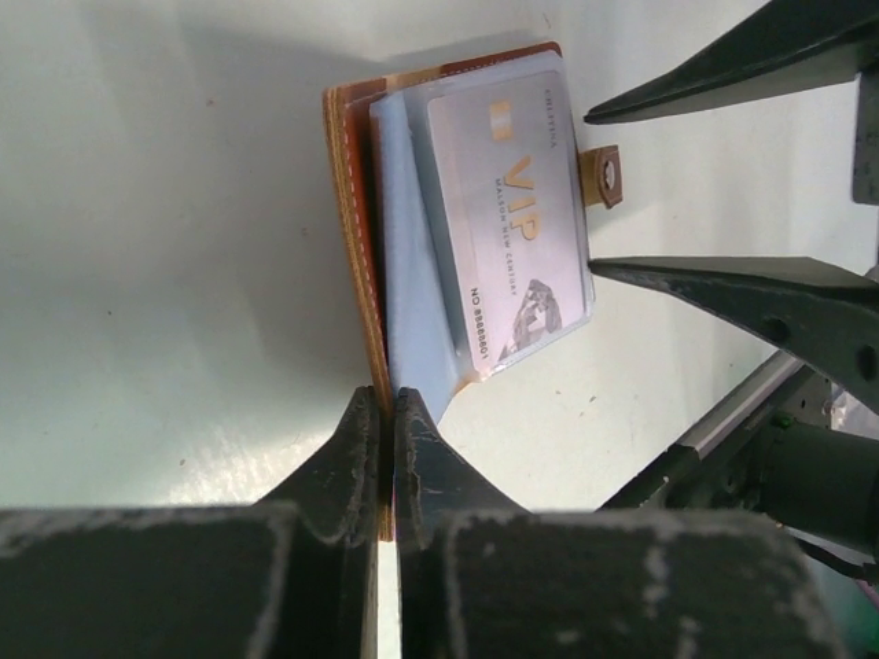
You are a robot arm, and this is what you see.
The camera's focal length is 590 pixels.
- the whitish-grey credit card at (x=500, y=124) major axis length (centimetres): 9
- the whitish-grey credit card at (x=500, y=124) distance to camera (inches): 7
